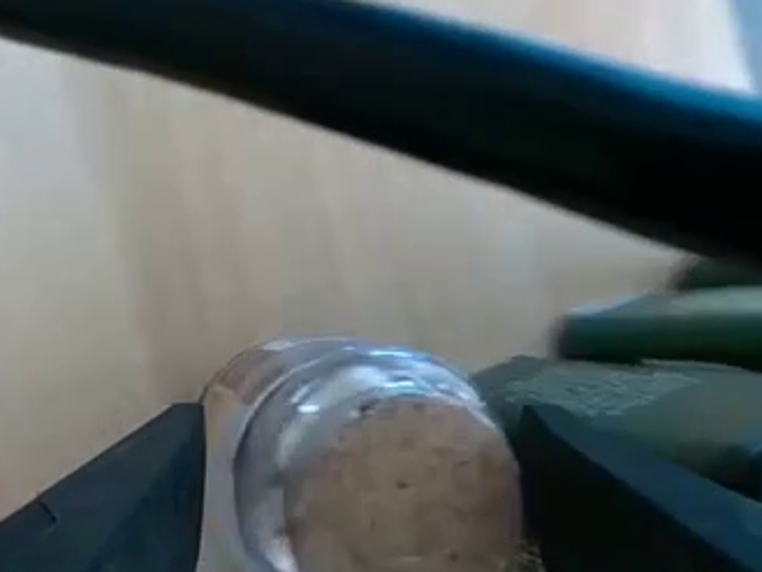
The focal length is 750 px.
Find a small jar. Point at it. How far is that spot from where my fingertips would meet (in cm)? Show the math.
Where the fingertips would meet: pixel (371, 434), depth ≈ 10.9 cm
Small jar: pixel (362, 468), depth ≈ 9.3 cm
Forward = object depth − fingertip depth = 9.3 − 10.9 = -1.6 cm
Right of the fingertips ≈ -0.3 cm
Down from the fingertips ≈ 0.2 cm
Straight-line distance = √(forward² + right² + down²) = √((-1.6)² + (-0.3)² + 0.2²) = 1.6 cm
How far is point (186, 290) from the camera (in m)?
0.143
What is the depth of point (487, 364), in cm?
16.0
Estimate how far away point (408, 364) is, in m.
0.104
